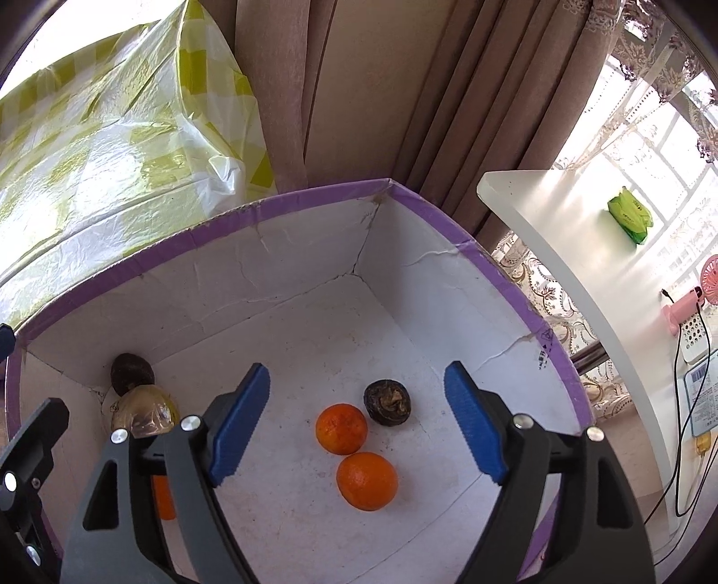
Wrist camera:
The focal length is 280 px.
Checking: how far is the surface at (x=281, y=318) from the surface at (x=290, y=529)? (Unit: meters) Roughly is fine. 0.18 m
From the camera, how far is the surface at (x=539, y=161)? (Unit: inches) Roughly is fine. 17 in
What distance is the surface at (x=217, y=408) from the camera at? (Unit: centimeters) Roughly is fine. 8 cm
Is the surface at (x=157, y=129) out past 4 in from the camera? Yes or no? yes
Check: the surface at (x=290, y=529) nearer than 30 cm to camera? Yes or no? yes
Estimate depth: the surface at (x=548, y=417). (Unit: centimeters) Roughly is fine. 15 cm
